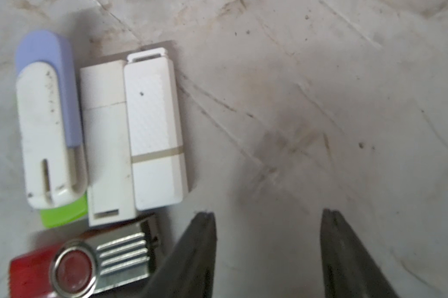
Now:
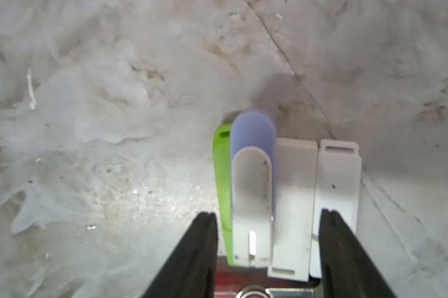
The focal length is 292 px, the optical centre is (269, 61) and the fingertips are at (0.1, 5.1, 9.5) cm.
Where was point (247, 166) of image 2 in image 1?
[30, 83]
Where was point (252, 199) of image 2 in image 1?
[40, 120]
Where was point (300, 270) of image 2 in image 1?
[124, 206]
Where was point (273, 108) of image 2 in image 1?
[84, 43]
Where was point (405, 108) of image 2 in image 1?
[209, 6]
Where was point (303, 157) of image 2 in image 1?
[110, 74]
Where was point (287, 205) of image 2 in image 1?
[101, 132]
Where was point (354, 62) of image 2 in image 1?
out of view
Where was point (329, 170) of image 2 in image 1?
[136, 79]
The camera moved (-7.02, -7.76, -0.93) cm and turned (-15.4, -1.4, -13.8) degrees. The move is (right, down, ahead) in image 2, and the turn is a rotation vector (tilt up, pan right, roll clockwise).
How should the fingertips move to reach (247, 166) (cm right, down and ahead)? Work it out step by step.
In image 1: (30, 83)
Lens distortion: small
With the camera's turn undone = (30, 83) rotated by (15.4, 1.4, 13.8) degrees = (43, -54)
Disparity in y = -54 - 166 = -220 px
Pixels from centre = -54 - 61 = -115 px
Depth = (focal length · move down - pixels from centre · move ahead) / disparity = (292 · (-7.76) - (-115) · (-0.93)) / (-220) = (-2265.92 - 106.95) / (-220) = -2372.87 / (-220) = 10.8 cm
Right of the camera ≈ -0.8 cm
Down from the camera ≈ 3.6 cm
Offset = (right, down, depth) - fingertips = (-0.8, 3.6, 10.8) - (0.1, 5.1, 9.5) = (-0.9, -1.5, 1.3) cm
Between the fingers? no
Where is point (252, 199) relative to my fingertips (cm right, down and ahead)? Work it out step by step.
In image 1: (40, 120)
Lens distortion: small
With the camera's turn undone = (40, 120) rotated by (15.4, 1.4, 13.8) degrees = (52, -14)
Disparity in y = -14 - 199 = -213 px
Pixels from centre = -14 - 61 = -75 px
Depth = (focal length · move down - pixels from centre · move ahead) / disparity = (292 · (-7.76) - (-75) · (-0.93)) / (-213) = (-2265.92 - 69.75) / (-213) = -2335.67 / (-213) = 11.0 cm
Right of the camera ≈ -0.6 cm
Down from the camera ≈ 4.9 cm
Offset = (right, down, depth) - fingertips = (-0.6, 4.9, 11.0) - (0.1, 5.1, 9.5) = (-0.7, -0.2, 1.5) cm
Between the fingers? maybe
